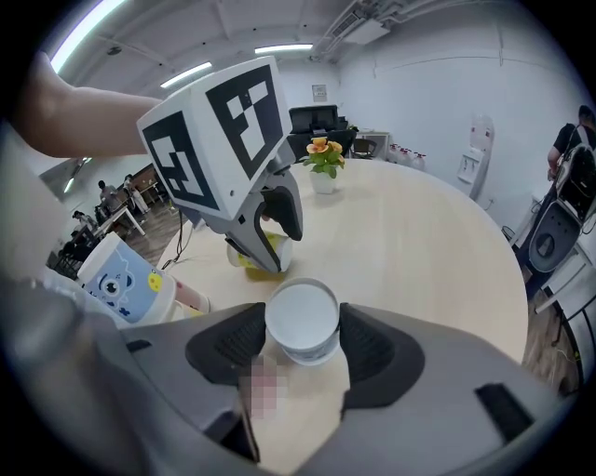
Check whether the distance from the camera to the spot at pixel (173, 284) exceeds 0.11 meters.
Yep
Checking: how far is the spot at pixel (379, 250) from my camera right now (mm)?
220 millimeters or so.
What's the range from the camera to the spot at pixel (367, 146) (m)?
Approximately 2.14 meters.
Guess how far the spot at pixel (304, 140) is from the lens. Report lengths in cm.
About 71 centimeters.
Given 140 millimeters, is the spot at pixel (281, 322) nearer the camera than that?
Yep
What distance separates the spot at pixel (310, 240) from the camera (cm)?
Somewhere near 26 centimeters.
